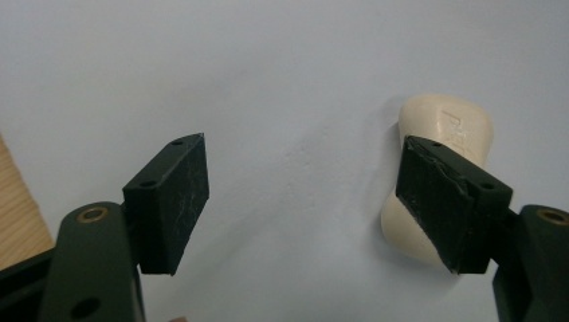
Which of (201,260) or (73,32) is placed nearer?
(201,260)

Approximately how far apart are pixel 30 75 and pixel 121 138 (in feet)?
0.250

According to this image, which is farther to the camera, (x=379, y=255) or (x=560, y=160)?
(x=560, y=160)

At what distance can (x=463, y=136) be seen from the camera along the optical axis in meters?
0.148

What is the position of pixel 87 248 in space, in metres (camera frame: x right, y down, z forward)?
(-0.041, 0.018, 0.061)

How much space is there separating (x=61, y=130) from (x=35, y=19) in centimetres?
9.3

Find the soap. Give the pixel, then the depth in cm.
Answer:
(446, 132), 14.9 cm

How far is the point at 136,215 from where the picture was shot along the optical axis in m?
0.074

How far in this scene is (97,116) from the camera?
6.82 inches

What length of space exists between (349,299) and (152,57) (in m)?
0.189

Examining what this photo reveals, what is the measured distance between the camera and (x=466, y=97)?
19.5 centimetres

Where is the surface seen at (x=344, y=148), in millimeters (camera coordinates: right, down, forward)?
(36, -8, 177)

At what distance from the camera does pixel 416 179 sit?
3.83 inches

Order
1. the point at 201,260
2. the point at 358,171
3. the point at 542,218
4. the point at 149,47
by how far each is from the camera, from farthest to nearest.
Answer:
the point at 149,47 > the point at 358,171 > the point at 201,260 > the point at 542,218

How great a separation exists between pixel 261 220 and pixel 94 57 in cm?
15.3

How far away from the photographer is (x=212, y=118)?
178 millimetres

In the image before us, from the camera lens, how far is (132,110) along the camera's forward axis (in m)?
0.176

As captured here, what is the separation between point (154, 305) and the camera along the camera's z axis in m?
0.140
